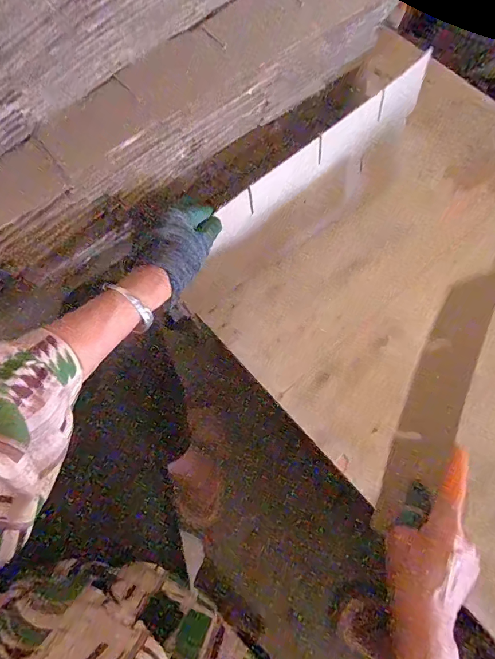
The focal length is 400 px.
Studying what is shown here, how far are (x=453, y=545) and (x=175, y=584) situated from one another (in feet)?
0.89

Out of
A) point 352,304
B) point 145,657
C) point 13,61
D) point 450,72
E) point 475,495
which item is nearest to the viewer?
point 145,657

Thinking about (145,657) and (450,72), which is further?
(450,72)

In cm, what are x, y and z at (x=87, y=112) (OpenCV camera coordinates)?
(-19.7, -26.9, 49.8)

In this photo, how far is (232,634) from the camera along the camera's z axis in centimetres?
38.2

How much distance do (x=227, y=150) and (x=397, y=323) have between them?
0.36 meters

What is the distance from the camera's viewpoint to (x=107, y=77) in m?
0.48

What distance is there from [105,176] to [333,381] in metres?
0.41

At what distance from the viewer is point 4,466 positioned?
284 millimetres

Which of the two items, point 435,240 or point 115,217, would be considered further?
point 435,240

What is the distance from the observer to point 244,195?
51.7 cm

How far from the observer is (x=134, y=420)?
1.499 ft

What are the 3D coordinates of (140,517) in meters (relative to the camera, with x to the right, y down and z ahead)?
(-0.116, 0.202, 0.434)

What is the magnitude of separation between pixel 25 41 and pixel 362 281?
53.4 cm

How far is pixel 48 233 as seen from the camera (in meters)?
0.45

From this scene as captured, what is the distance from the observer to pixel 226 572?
429 mm

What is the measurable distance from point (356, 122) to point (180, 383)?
0.43 metres

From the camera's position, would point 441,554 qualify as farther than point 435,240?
No

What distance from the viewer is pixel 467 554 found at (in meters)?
0.36

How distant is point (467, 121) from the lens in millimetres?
775

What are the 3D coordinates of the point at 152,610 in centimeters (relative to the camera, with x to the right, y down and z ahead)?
(-8.5, 25.1, 36.0)

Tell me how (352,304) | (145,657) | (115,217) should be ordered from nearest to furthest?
(145,657) → (115,217) → (352,304)

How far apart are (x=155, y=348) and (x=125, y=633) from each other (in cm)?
27.9
